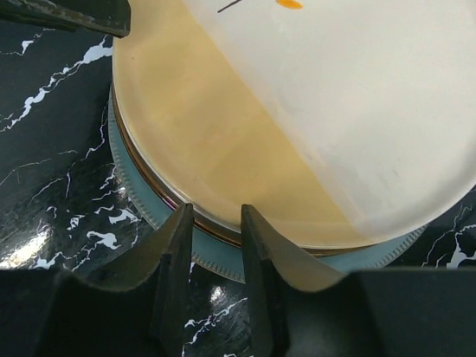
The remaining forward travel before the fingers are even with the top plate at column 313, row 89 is 60mm.
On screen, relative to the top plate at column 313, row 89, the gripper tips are lower.
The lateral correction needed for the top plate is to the right.
